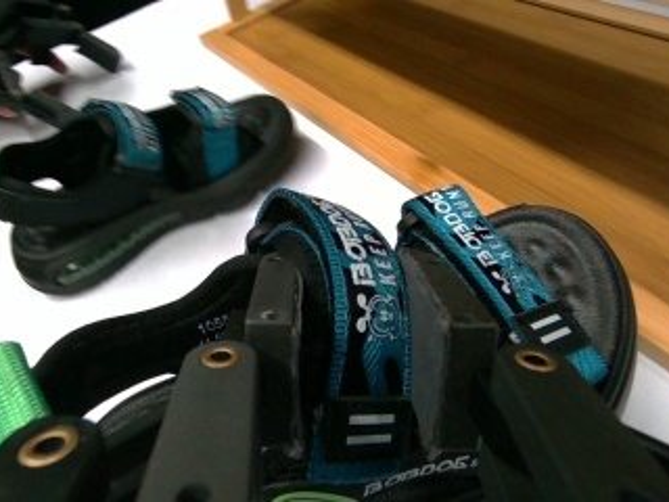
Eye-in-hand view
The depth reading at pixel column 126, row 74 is 44.7 cm.
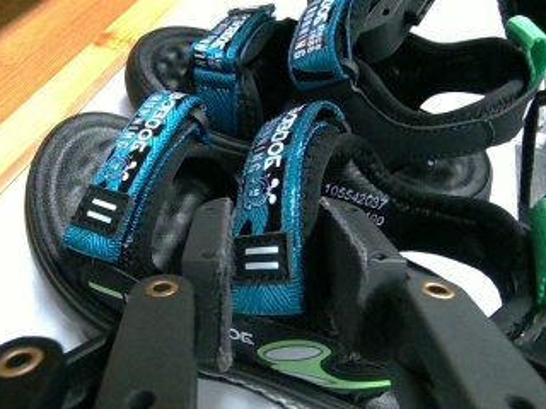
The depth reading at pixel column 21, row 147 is 16.9 cm.
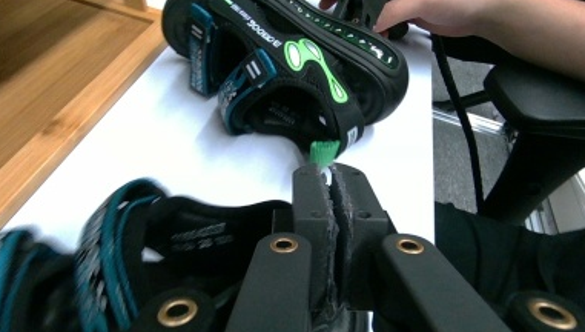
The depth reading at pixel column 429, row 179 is 25.5 cm.
